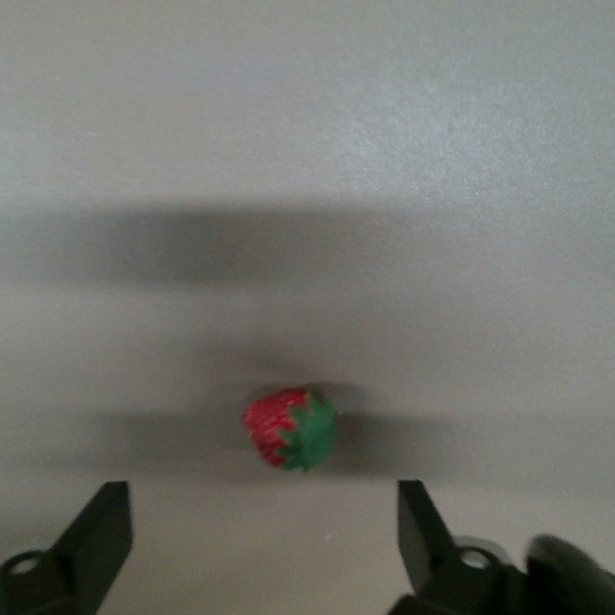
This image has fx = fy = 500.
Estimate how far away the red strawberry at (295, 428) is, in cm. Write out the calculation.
Physical size ≈ 3.3 cm
Opposite edges: (258, 446), (333, 411)
Apparent size = sqrt((333 - 258)^2 + (446 - 411)^2) = 83 px
Distance from the camera = focal length * physical size / apparent size = 500 * 3.3 / 83 = 19.9 cm
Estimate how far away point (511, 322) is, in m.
0.191
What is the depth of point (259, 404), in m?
0.200
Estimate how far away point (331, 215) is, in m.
0.187
